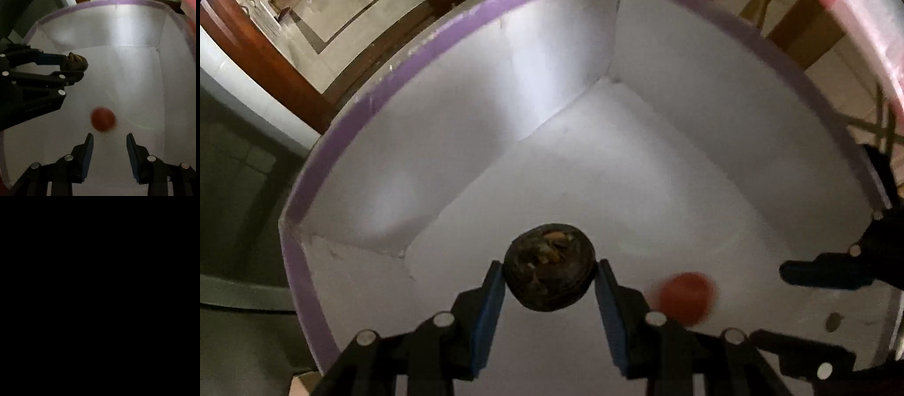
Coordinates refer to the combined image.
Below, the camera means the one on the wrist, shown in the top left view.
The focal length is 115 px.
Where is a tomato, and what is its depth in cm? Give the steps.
Location: (103, 119)
Endpoints: (90, 119), (116, 119)
Size in pixels = 116 − 90 = 26 px
Real size ≈ 4.9 cm
Distance = focal length × real size ÷ size in pixels = 115 × 4.9 ÷ 26 = 21.7 cm
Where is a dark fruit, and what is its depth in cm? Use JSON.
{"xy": [77, 61], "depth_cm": 14.1}
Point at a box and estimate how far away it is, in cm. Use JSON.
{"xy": [146, 89], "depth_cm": 21.7}
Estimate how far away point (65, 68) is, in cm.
13.5
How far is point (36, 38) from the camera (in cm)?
14.8
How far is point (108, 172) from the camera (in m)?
0.198
